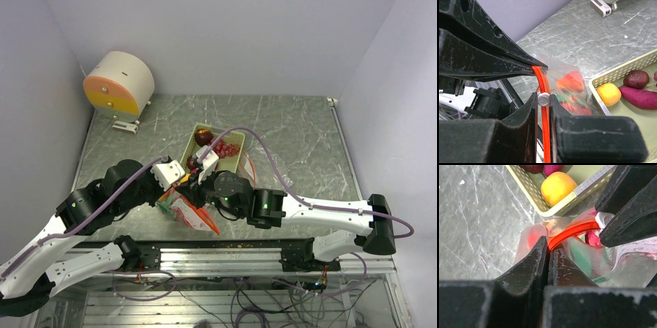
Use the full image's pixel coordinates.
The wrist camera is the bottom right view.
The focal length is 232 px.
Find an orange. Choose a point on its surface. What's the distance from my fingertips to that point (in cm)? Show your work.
Where the fingertips would meet: pixel (563, 242), depth ≈ 14.9 cm
Orange: pixel (557, 187), depth ≈ 38.4 cm
Forward = object depth - fingertip depth = 38.4 - 14.9 = 23.5 cm
Right of the fingertips ≈ -0.7 cm
Down from the fingertips ≈ -6.2 cm
Straight-line distance = √(forward² + right² + down²) = √(23.5² + (-0.7)² + (-6.2)²) = 24.3 cm
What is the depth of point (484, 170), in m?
0.509
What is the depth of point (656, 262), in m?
0.376
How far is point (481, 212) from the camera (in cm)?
49.6
